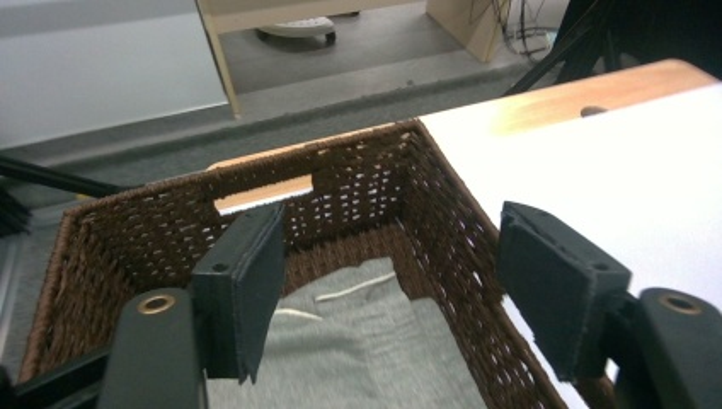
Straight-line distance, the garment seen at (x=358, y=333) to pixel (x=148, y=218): 17.2 cm.
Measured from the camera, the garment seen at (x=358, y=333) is 25.4 cm away.
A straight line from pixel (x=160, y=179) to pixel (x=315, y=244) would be 116.9 cm long.
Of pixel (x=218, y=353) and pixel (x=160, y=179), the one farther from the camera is pixel (x=160, y=179).
